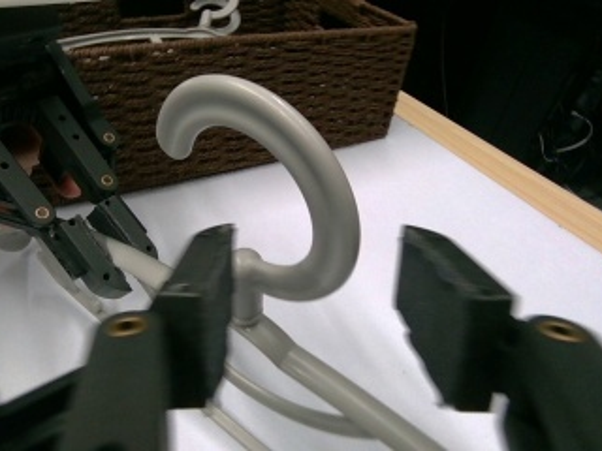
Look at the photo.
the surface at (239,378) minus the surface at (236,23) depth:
-27.7 centimetres
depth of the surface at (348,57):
37.5 centimetres
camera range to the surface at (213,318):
7.7 centimetres
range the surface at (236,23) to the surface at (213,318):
52.3 centimetres
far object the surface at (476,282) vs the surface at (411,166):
The surface at (411,166)
